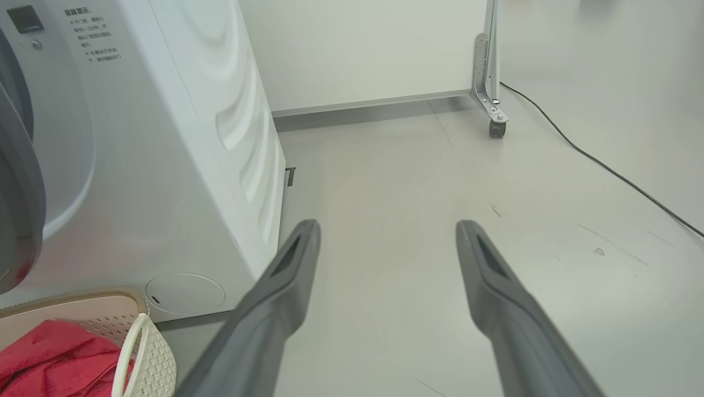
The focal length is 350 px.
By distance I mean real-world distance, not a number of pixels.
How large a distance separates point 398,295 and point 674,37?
1789 mm

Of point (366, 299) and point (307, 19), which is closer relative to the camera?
point (366, 299)

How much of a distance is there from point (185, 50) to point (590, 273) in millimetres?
666

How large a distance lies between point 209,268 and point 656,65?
1590 mm

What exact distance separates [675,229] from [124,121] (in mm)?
871

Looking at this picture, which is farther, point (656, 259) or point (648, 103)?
point (648, 103)

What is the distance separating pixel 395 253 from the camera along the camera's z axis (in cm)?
63.6

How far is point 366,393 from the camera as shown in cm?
44.3

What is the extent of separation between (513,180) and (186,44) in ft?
2.21

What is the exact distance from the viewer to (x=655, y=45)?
135.3cm

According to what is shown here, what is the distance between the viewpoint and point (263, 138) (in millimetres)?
721

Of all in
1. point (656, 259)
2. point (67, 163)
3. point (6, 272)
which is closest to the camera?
point (6, 272)

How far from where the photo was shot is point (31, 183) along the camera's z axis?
27.2 centimetres

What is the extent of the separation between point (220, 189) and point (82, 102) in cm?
15.3

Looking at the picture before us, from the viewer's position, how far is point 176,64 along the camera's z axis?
0.37m

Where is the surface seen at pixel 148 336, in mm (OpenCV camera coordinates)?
(-237, 161, 403)

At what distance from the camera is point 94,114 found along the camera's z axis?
33.9 cm

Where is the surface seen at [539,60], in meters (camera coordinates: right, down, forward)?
(0.727, -0.535, 1.330)

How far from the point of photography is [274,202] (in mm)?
704

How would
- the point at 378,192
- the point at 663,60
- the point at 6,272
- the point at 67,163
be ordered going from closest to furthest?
the point at 6,272 → the point at 67,163 → the point at 378,192 → the point at 663,60

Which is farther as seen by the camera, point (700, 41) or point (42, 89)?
point (700, 41)

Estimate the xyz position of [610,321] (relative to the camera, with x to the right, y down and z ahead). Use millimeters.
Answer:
(386, 182, 475)

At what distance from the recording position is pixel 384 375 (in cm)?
45.8
